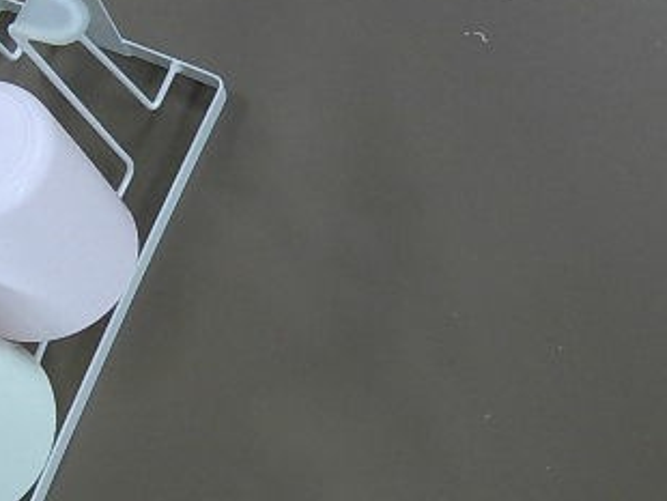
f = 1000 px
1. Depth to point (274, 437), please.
About 45.8 cm from the camera.
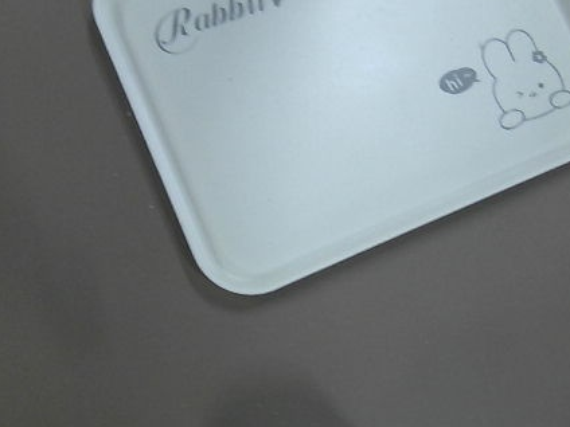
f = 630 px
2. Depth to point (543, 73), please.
About 42.4 cm from the camera.
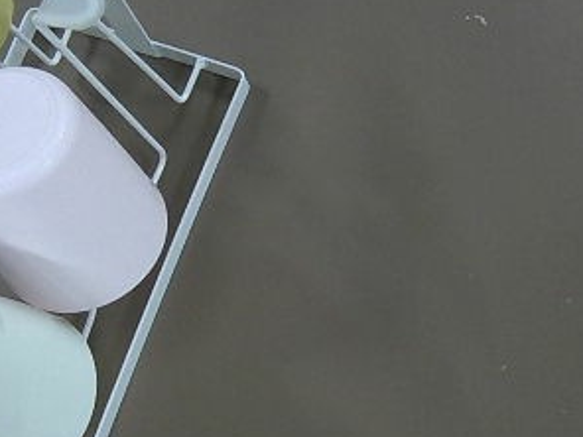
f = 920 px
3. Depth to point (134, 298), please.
About 47.6 cm from the camera.
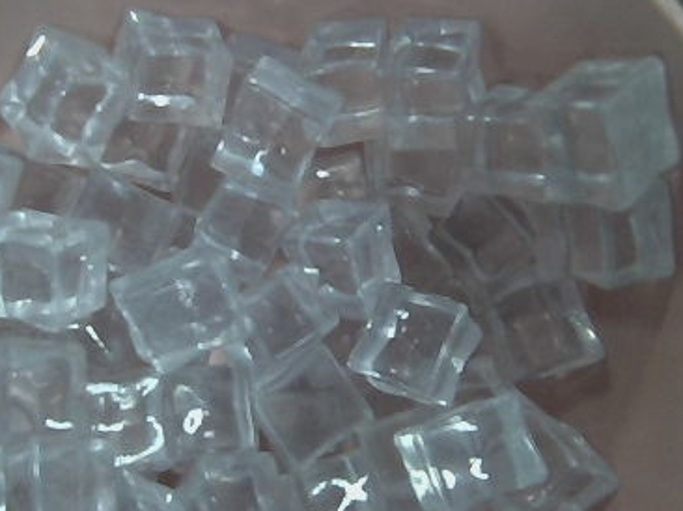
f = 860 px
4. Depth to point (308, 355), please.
About 21.0 cm from the camera.
